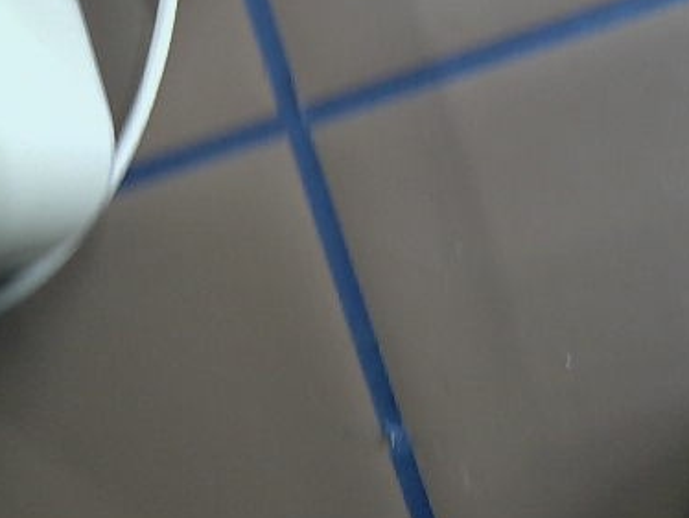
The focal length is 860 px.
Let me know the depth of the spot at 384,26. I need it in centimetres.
Roughly 33 centimetres

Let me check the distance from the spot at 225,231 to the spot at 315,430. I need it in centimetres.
Roughly 9 centimetres

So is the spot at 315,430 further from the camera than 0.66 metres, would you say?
Nope

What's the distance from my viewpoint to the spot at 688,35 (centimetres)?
Roughly 33 centimetres

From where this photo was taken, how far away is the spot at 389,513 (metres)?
Roughly 0.35 metres

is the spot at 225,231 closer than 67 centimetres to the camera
Yep

